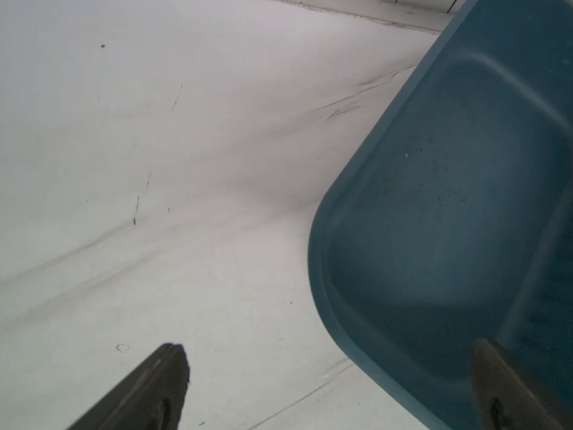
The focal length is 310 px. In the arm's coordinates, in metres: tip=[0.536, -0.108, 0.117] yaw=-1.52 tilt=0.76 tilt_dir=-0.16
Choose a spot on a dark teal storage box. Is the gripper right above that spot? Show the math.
Dark teal storage box: at (490, 217)
Where the gripper would land: (283, 311)
Error right in the image ≈ 0.148 m
Error up in the image ≈ 0.057 m
Image right, in the arm's axes = (cos(yaw), sin(yaw)) = (cos(-1.52), sin(-1.52)) = (0.051, -0.999)
Image up, in the arm's axes = (-sin(yaw), cos(yaw)) = (0.999, 0.051)
Move = error right × image right + error up × image up = 0.148 × (0.051, -0.999) + 0.057 × (0.999, 0.051) = (0.064, -0.145) m
Goal = tip + move = (0.536, -0.108) + (0.064, -0.145) = (0.600, -0.253) m
Distance to move = √(0.064² + (-0.145)²) = 0.158 m
Lined up (within 0.02 m)? 0.158 ≥ 0.02, so no
